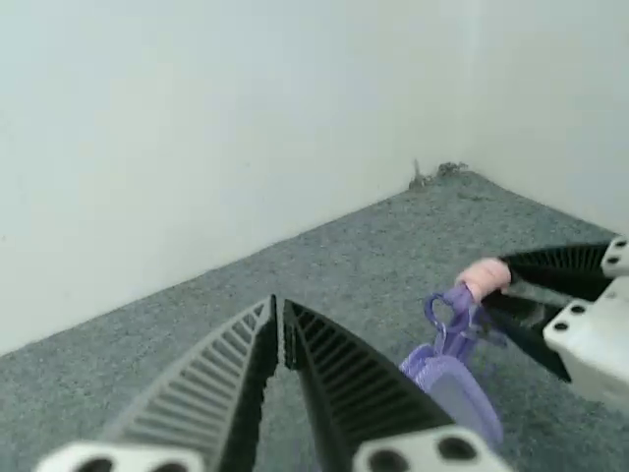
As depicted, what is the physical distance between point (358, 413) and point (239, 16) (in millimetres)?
472

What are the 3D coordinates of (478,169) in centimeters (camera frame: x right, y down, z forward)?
(29.3, -11.8, 79.2)

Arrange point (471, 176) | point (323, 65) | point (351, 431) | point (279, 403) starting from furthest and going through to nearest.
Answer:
point (471, 176)
point (323, 65)
point (279, 403)
point (351, 431)

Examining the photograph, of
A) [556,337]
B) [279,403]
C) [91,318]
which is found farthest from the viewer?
[91,318]

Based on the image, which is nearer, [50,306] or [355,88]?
[50,306]

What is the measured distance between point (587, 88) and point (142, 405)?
69.2cm

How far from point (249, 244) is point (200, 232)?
77 millimetres

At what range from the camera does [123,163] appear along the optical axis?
1.519 feet

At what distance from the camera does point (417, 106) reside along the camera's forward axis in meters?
0.696

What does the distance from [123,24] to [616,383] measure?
448 mm

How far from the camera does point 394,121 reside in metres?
0.680

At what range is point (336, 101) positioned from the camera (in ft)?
1.954

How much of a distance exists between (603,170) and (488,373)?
38.0 cm

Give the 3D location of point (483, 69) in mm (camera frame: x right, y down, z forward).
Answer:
(271, -265, 710)

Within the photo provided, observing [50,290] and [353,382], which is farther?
[50,290]

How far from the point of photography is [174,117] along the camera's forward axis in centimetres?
47.4

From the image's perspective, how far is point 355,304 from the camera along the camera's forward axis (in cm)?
52.2

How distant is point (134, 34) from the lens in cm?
41.6

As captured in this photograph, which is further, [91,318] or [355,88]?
[355,88]

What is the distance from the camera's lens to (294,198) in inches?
24.64

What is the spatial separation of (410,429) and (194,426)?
3.9 centimetres

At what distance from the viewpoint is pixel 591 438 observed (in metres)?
0.373

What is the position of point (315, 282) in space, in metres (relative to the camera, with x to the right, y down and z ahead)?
(0.004, 0.059, 0.559)
